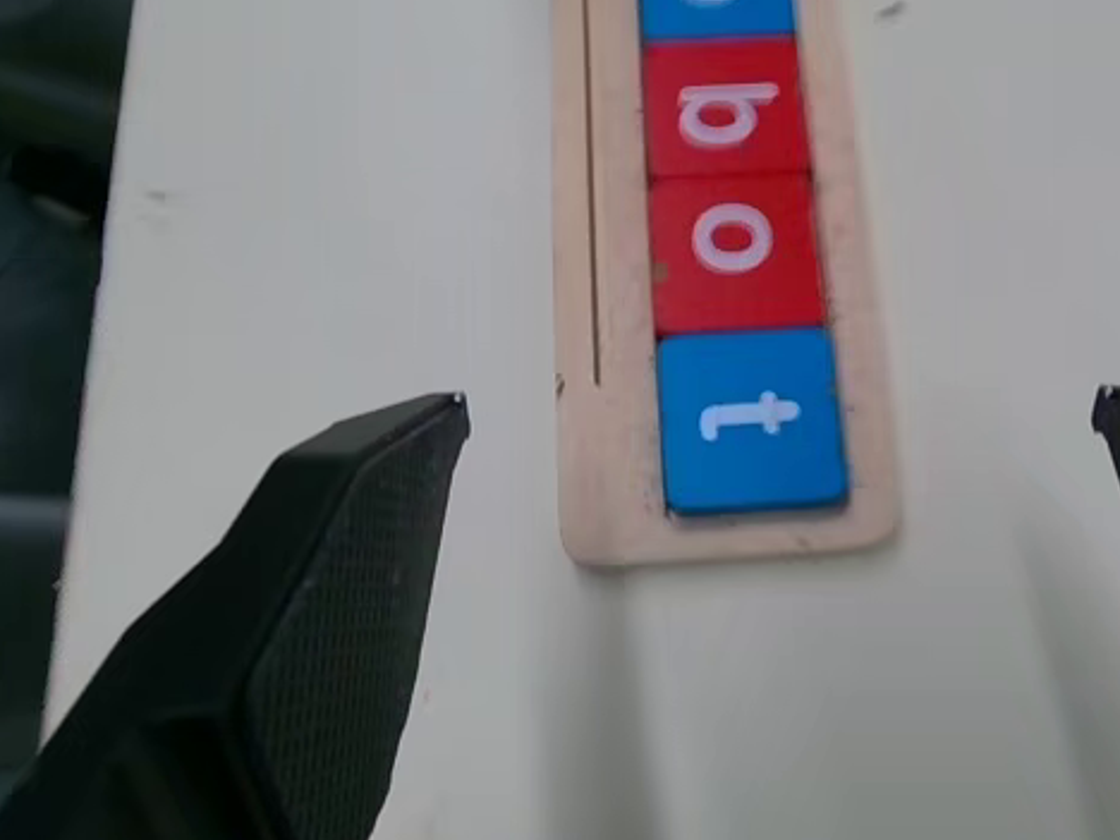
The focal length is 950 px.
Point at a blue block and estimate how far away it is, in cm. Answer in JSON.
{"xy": [752, 441], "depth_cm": 17.0}
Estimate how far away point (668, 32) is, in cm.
19.6
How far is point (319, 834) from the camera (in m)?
0.066
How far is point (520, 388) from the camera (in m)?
0.178
